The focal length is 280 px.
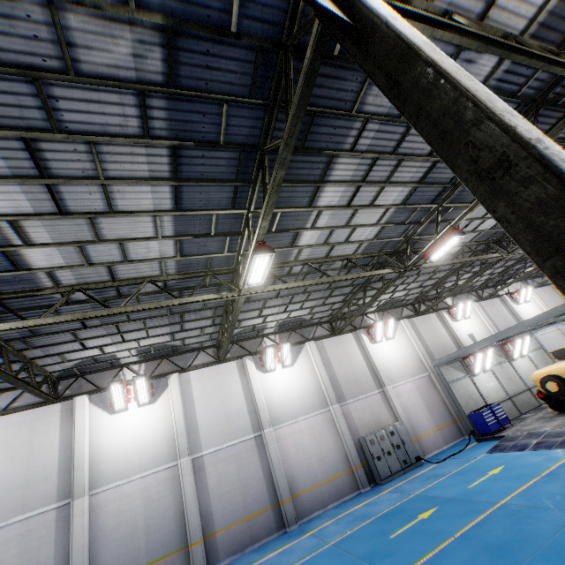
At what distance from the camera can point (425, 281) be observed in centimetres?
1833

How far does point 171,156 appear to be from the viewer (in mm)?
5922

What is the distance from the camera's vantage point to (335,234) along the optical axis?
1043 centimetres

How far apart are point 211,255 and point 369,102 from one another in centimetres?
593

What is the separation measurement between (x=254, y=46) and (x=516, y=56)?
15.5 ft

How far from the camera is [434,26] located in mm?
4262

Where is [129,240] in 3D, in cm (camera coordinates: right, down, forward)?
(-402, -110, 742)

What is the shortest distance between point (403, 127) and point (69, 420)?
55.8 ft

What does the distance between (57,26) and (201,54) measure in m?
1.91

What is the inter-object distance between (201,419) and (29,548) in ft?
23.0

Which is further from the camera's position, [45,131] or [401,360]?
[401,360]

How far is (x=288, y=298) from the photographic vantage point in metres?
14.0

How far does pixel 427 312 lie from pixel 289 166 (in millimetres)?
19406

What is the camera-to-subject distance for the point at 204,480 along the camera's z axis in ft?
41.7

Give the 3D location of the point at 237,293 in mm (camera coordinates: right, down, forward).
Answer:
(-1515, 375, 9602)

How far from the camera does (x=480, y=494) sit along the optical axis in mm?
9148

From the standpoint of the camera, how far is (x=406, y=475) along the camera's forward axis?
14.2 m

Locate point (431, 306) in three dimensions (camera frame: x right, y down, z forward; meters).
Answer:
(10.81, 1.76, 20.53)

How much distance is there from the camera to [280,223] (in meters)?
8.90

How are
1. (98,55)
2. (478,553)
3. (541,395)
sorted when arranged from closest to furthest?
(98,55), (478,553), (541,395)

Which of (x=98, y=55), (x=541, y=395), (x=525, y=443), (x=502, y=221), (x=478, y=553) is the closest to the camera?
(x=502, y=221)

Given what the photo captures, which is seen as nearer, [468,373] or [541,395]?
[541,395]

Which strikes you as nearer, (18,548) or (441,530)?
(441,530)
